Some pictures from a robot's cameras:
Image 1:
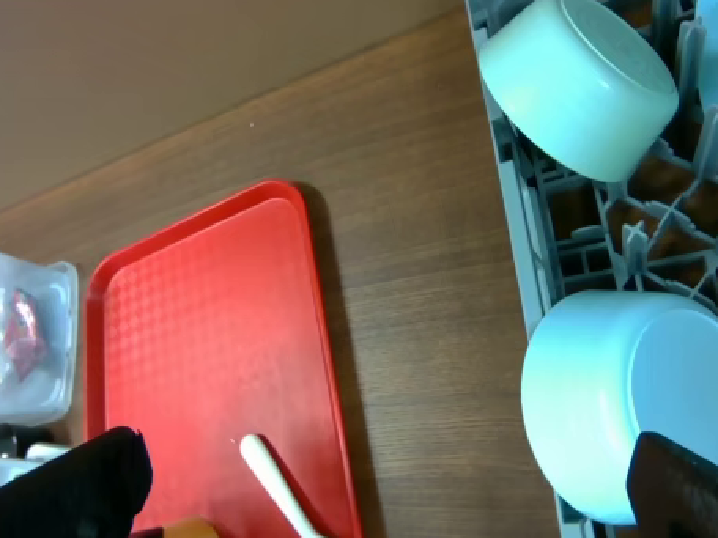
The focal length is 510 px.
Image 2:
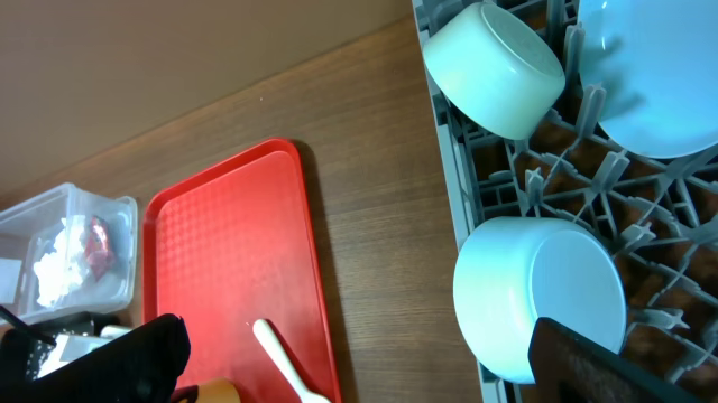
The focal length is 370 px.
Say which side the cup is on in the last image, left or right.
Right
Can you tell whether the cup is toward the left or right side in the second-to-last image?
Right
